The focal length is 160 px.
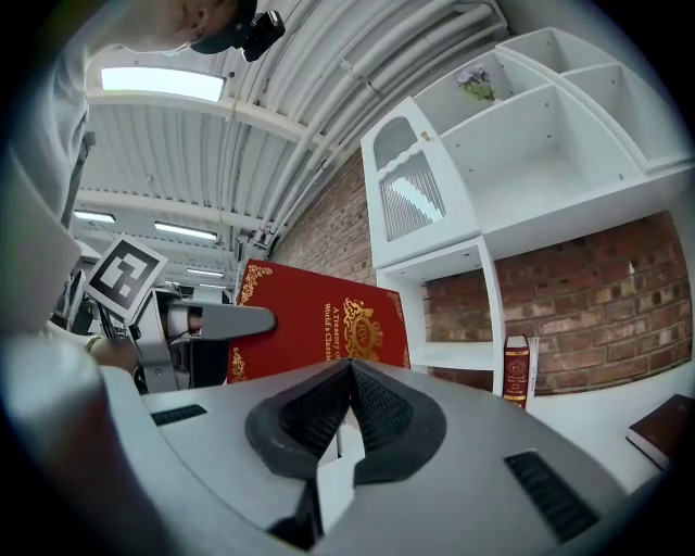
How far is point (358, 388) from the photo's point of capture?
92mm

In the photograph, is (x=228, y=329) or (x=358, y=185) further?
(x=358, y=185)

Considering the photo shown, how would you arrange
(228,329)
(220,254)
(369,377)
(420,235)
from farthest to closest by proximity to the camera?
(220,254)
(420,235)
(228,329)
(369,377)

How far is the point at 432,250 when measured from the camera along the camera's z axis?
1.158ft

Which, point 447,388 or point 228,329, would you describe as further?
point 228,329

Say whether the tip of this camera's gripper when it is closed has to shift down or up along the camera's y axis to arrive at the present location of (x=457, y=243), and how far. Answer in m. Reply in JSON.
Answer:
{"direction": "up", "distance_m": 0.129}

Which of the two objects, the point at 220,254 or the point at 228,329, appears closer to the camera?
the point at 228,329

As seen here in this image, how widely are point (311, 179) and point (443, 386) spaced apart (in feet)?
6.435

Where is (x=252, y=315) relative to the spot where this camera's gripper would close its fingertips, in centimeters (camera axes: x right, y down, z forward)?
(-9.5, -1.5, 4.9)

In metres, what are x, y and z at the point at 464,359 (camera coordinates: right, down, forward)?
(0.243, 0.172, 0.285)

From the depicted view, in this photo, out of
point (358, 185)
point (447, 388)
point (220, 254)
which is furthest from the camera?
point (220, 254)

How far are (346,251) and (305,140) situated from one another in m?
1.026

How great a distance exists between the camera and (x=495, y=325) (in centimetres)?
23.1

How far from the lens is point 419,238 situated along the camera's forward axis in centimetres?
37.3

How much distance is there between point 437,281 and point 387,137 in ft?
2.006

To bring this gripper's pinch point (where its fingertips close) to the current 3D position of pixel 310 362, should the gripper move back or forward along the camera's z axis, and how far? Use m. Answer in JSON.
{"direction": "forward", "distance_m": 0.076}

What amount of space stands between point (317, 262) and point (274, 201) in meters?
1.045

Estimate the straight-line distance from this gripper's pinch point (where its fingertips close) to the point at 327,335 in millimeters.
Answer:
106

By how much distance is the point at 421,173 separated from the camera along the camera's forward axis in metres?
0.388

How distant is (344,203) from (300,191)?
807mm

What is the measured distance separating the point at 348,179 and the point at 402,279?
3.931 ft

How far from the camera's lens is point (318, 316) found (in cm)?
21.1

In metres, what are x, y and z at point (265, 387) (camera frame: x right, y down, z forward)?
(-0.041, 0.052, 0.066)

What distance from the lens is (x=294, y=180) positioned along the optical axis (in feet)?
6.188

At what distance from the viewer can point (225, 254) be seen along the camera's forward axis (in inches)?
143.01

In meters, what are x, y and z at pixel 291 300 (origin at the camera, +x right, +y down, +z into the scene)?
(-0.073, 0.027, 0.199)

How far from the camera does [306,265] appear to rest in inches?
68.77
